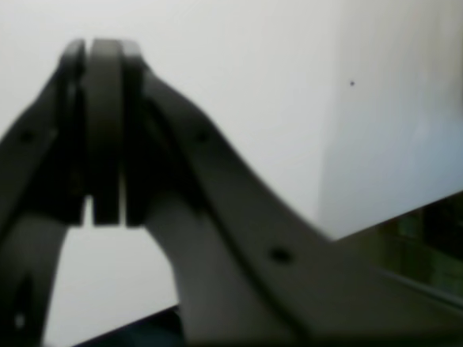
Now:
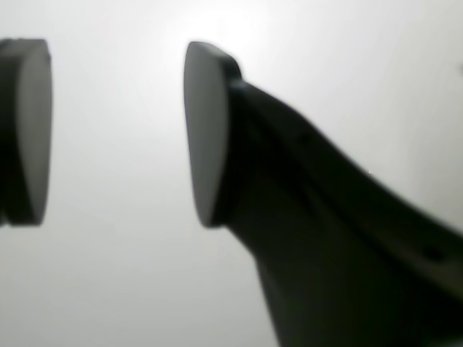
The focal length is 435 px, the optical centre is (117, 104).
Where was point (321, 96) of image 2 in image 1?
out of view
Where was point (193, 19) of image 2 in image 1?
out of view
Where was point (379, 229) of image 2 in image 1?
on the gripper
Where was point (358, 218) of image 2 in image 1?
on the gripper
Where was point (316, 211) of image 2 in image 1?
on the gripper
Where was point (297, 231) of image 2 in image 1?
on the gripper
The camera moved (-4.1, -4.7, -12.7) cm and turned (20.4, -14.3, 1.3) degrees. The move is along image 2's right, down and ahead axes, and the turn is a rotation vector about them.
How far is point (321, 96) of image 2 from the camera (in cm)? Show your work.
Match in image 1: out of view, so can't triangulate
Depth by eye ≈ 37.8 cm
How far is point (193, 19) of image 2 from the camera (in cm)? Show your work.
Match in image 1: out of view, so can't triangulate
Depth by eye ≈ 34.7 cm
